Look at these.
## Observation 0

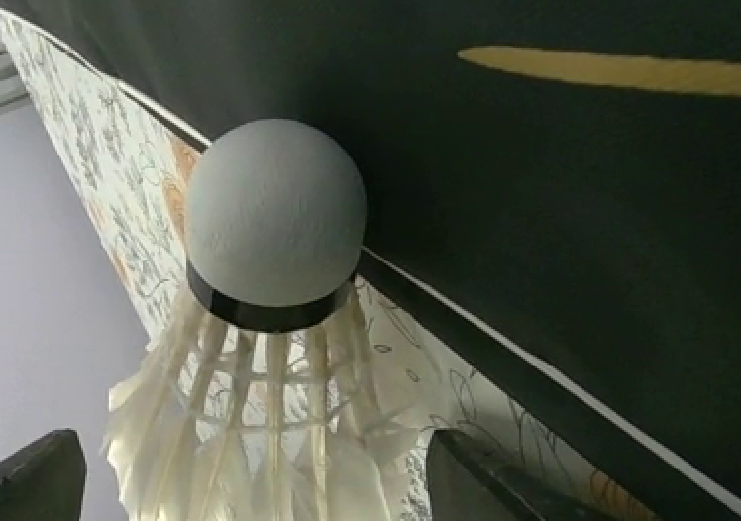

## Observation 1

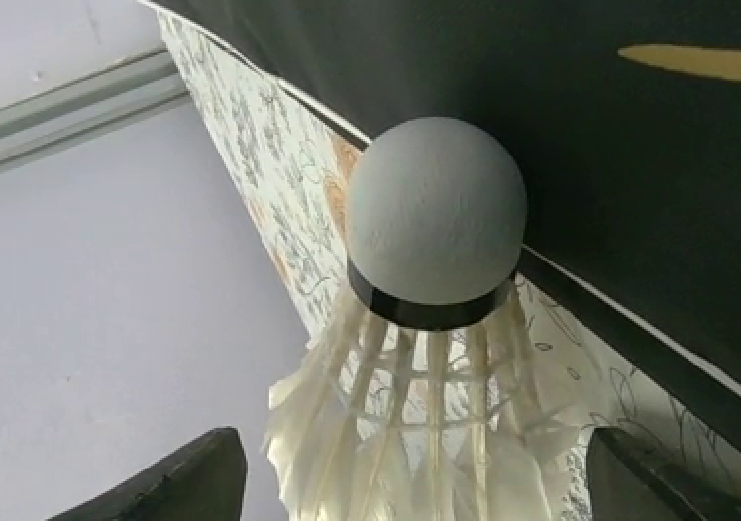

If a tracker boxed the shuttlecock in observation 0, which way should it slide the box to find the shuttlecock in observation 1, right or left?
right
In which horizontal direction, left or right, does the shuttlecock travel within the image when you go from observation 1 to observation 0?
left
